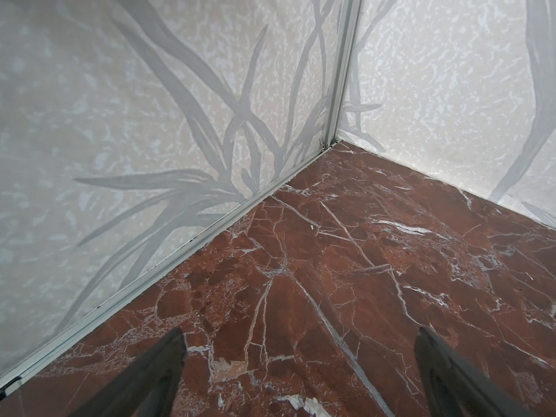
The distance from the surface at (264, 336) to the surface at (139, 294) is 154 mm.
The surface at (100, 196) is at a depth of 278 mm.
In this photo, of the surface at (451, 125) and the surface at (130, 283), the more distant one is the surface at (451, 125).
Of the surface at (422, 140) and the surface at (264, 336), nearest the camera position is the surface at (264, 336).
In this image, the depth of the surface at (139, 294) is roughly 287 mm.
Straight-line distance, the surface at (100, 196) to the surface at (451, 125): 599 mm.
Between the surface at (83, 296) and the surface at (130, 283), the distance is 53 mm.
